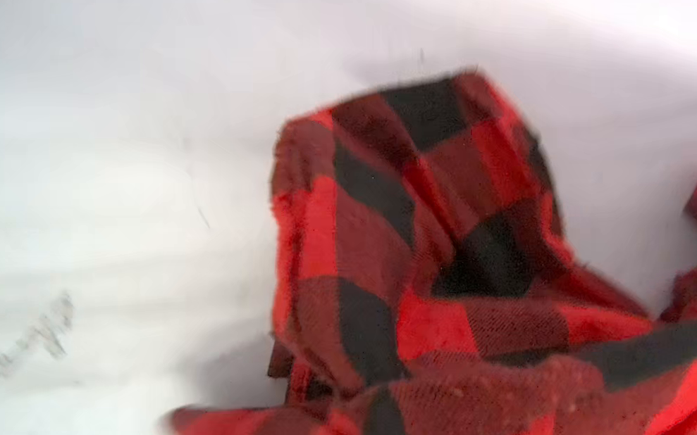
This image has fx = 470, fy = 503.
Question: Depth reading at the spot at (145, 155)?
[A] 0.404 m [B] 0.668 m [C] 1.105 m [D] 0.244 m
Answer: D

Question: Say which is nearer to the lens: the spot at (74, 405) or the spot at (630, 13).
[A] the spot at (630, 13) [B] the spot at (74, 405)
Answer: B

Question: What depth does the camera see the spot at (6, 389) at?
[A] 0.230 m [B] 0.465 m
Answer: A

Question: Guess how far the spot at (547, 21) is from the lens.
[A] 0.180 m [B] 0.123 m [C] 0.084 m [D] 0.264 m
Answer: D

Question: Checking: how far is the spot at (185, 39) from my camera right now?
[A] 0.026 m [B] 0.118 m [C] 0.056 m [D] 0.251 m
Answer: D

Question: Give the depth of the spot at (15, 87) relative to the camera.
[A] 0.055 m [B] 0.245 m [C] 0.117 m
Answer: B

